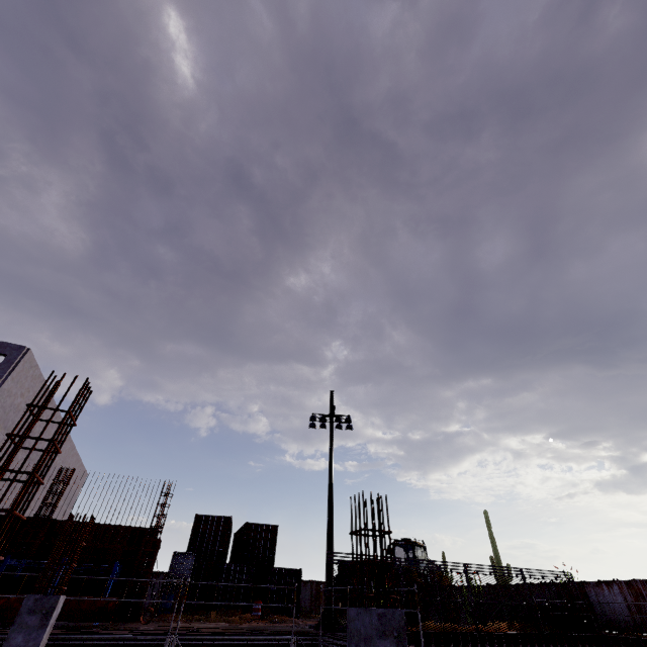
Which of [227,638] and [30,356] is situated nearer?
[227,638]

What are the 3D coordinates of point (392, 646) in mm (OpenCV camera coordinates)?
(911, 4247, 4254)

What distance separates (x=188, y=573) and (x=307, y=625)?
7386 millimetres

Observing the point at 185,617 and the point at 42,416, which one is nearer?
the point at 185,617

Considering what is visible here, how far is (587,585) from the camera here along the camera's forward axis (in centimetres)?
1994

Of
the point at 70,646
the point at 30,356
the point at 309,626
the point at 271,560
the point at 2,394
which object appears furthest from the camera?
the point at 271,560

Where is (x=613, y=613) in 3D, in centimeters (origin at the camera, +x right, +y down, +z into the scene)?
(1659, 1659, 1853)

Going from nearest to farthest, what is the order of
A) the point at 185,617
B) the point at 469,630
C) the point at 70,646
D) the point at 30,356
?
the point at 70,646
the point at 185,617
the point at 469,630
the point at 30,356

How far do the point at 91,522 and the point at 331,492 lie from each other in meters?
11.9

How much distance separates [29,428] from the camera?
4184mm

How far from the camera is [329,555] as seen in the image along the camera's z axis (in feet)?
48.9

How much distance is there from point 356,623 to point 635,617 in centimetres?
2425

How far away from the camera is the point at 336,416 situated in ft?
67.8

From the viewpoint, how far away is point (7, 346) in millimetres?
18688

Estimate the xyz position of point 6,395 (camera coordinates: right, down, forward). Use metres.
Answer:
(-17.86, 4.07, 18.23)

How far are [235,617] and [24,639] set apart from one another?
14.4 m

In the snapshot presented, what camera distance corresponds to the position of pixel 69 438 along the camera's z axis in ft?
96.8

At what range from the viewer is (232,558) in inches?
1005

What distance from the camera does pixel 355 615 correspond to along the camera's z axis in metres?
4.57

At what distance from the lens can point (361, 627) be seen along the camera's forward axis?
4.38 m

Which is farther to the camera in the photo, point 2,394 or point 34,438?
point 2,394

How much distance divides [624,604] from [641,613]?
0.76 m

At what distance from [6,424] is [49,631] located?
1812 centimetres
